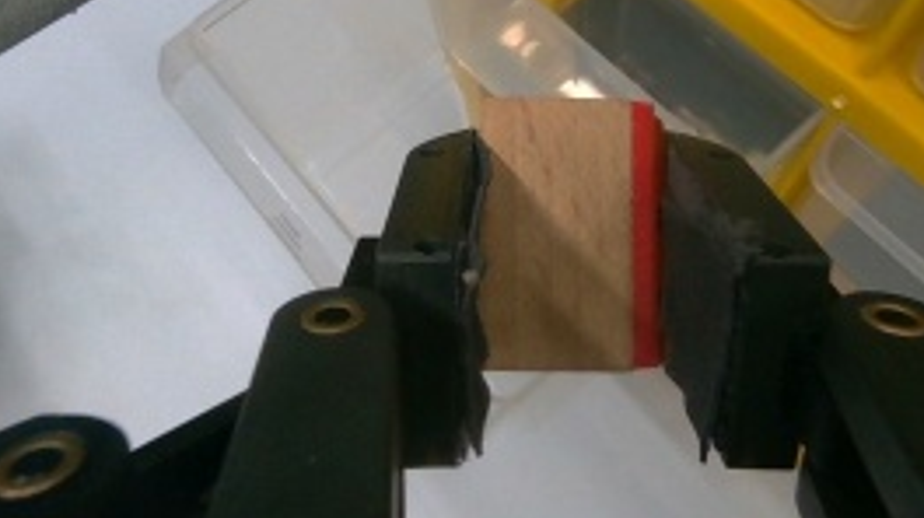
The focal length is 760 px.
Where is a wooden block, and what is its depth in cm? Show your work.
Pixel: (568, 232)
Edge pixels: (570, 103), (570, 369)
Apparent span = 369 - 103 = 266 px
Physical span ≈ 3.3 cm
Distance from the camera = focal length × physical span / apparent span = 760 × 3.3 / 266 = 9.4 cm
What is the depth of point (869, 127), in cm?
14.4
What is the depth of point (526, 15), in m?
0.194
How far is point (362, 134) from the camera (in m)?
0.276
